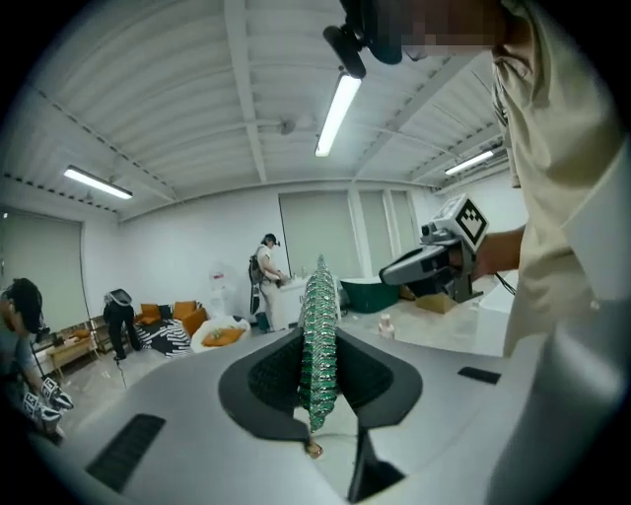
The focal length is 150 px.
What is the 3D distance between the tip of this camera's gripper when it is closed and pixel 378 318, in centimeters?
267.3

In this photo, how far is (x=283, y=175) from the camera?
8.852 feet

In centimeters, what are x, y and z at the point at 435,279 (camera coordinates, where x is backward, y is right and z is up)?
(-21.3, 20.4, -4.1)

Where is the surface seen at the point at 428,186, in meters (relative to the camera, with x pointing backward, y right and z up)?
(-3.717, 3.466, 2.124)

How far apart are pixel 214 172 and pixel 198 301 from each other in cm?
244.1

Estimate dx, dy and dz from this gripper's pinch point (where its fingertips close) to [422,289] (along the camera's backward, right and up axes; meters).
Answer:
(-0.121, 0.183, -0.007)

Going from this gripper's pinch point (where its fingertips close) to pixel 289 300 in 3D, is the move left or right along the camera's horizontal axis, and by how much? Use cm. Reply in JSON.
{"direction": "left", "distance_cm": 43.3}

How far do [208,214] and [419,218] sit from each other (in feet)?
16.51

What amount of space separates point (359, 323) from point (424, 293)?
239.5 cm

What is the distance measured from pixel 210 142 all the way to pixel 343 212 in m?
2.80

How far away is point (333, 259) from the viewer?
10.466ft

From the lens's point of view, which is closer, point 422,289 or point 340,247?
point 422,289

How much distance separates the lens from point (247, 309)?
2.59 meters

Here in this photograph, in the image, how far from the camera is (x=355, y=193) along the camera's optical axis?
10.676 ft

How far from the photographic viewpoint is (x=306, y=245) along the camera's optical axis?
3.06m

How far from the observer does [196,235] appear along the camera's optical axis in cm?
245.1

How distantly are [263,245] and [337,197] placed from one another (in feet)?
6.71

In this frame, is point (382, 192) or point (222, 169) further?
point (382, 192)

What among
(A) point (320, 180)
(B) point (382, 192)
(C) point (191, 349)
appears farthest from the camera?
(B) point (382, 192)

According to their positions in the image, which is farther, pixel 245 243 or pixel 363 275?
pixel 363 275

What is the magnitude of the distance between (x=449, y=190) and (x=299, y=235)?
4.59 meters

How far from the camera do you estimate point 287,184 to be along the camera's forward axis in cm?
293.2

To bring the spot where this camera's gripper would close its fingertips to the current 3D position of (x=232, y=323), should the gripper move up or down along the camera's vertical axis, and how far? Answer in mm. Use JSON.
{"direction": "down", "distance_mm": 976}

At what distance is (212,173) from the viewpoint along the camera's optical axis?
216.9 centimetres

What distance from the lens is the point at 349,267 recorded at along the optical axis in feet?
10.72

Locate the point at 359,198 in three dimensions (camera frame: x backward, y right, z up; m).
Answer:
(-3.258, 1.009, 1.322)

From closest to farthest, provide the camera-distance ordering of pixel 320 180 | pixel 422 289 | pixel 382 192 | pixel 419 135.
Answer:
pixel 422 289 < pixel 419 135 < pixel 320 180 < pixel 382 192
